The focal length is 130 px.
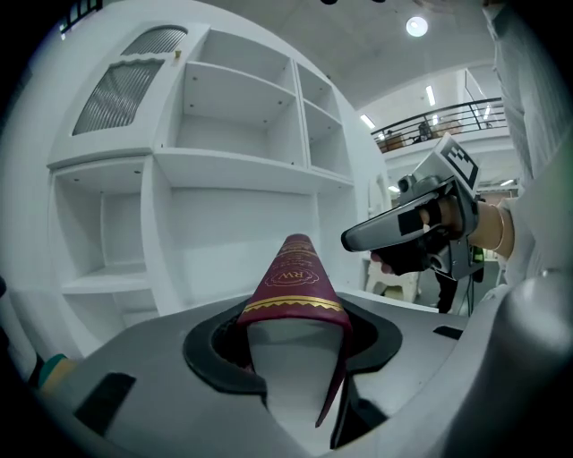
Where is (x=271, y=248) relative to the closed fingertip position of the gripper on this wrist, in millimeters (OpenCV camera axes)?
(-92, 35, 494)

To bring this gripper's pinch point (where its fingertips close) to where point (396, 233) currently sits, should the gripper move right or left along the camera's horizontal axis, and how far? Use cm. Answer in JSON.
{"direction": "right", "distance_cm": 9.1}

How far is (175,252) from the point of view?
0.382m

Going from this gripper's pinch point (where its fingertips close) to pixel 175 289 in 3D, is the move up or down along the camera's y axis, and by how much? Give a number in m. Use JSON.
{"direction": "down", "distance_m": 0.131}

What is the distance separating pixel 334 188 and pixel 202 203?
0.566 metres

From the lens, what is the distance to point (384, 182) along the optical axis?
1.506 meters

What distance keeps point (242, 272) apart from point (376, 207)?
1.398 m

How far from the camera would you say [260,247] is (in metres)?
0.574

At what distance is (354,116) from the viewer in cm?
121.3

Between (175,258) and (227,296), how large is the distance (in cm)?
24.1

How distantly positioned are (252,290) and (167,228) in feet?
1.306

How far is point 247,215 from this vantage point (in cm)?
54.0

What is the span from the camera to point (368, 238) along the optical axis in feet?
0.403

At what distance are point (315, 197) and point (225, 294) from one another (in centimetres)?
66.4

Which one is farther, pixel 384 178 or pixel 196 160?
pixel 384 178

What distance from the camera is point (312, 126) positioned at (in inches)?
22.46

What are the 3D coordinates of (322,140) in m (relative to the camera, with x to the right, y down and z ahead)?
(0.177, -0.483, 0.659)

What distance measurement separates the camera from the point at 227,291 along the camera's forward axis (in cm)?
48.1

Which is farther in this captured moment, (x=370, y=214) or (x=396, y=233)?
(x=370, y=214)

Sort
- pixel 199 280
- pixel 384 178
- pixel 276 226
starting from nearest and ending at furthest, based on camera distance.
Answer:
pixel 199 280 < pixel 276 226 < pixel 384 178

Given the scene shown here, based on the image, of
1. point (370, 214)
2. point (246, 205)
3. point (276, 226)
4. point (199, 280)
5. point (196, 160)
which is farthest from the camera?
point (370, 214)

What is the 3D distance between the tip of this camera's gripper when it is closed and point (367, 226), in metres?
0.087

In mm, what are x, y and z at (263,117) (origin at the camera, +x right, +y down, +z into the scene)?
(-116, -484, 488)

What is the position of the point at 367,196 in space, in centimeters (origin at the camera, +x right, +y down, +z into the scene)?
(75.9, -32.0, 121.9)

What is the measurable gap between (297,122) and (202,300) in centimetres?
72.7

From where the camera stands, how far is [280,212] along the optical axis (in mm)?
632

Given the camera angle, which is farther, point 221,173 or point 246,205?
point 246,205
